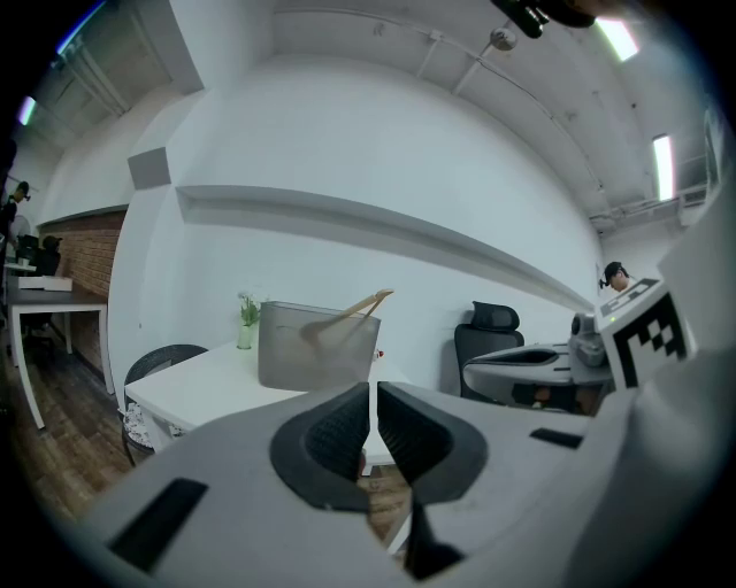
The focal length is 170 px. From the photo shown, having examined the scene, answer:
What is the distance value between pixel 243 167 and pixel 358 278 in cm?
81.6

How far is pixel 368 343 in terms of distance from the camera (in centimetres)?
49.4

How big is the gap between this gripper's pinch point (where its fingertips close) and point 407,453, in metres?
0.051

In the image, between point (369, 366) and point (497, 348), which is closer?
point (369, 366)

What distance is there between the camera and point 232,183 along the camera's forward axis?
61.1 centimetres

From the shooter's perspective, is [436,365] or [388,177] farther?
[436,365]

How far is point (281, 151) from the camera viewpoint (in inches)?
25.89

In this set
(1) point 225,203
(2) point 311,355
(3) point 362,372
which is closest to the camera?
(2) point 311,355

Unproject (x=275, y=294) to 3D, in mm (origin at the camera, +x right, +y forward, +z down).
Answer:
(-462, 794, 6)

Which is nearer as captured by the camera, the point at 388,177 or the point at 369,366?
the point at 369,366

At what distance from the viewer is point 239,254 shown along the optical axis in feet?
2.488

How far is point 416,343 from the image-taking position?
0.938 metres

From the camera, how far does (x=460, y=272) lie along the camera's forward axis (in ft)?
3.337

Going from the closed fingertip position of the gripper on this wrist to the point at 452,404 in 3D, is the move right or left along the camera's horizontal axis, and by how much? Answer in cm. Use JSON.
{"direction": "right", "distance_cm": 3.1}

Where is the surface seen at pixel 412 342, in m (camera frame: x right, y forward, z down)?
(0.240, 0.932, 0.277)

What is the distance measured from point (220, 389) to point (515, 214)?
1773mm

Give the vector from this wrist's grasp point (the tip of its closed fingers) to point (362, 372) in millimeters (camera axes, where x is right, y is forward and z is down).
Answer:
(-27, 378, 183)

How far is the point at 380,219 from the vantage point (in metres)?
0.877

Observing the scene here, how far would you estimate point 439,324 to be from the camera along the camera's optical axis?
3.187 ft

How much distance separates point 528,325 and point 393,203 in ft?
4.880

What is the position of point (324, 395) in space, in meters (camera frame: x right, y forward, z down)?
(-0.023, 0.082, 0.054)

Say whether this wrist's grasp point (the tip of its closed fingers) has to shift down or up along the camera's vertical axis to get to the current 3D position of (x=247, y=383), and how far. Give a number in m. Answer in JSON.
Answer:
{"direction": "down", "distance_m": 0.203}

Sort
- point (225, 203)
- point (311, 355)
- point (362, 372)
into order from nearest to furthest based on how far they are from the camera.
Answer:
point (311, 355) < point (362, 372) < point (225, 203)

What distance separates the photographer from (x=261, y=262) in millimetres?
783

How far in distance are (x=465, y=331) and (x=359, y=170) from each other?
3.253ft

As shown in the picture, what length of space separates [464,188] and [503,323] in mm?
839

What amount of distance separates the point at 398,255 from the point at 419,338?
0.479 m
